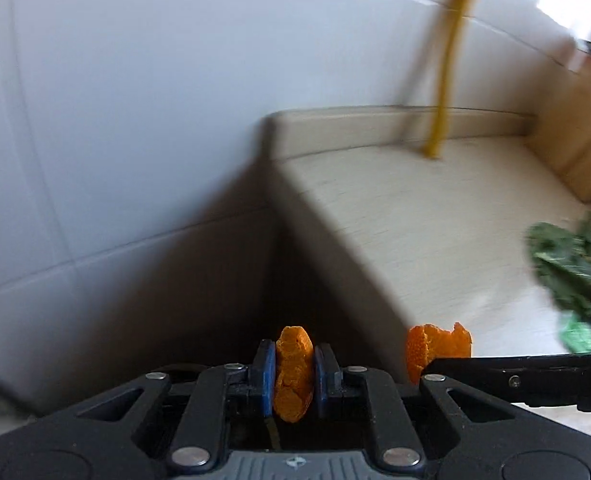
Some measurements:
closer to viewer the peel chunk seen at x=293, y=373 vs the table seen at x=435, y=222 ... The peel chunk.
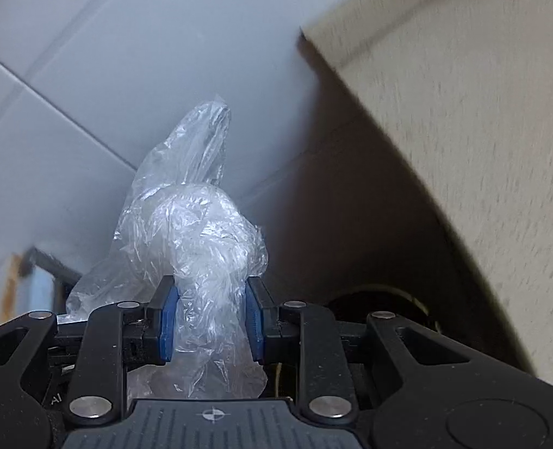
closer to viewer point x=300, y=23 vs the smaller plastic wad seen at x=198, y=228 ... The smaller plastic wad seen at x=198, y=228.
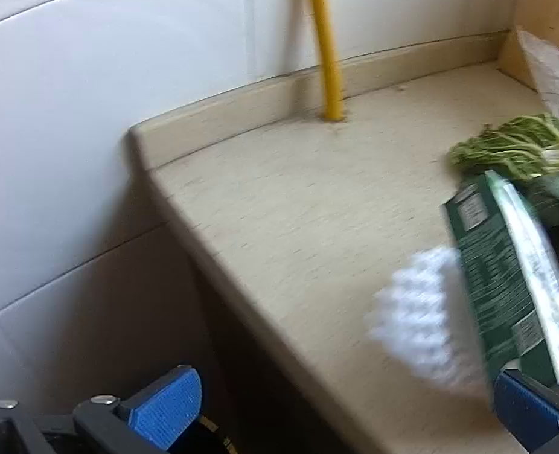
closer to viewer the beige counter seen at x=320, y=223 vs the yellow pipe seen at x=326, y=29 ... The beige counter.
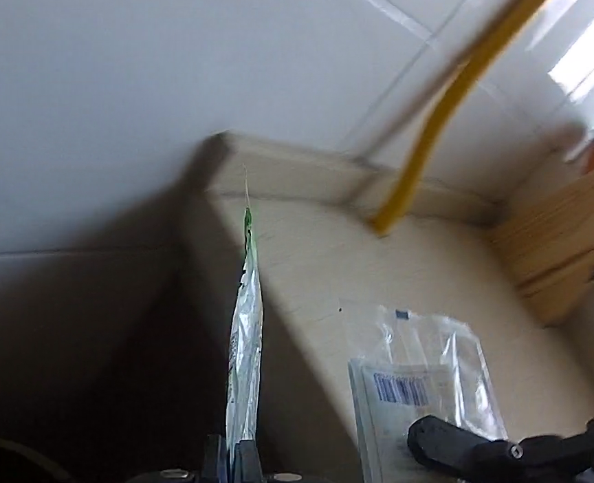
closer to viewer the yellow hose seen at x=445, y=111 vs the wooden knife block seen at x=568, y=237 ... The yellow hose.
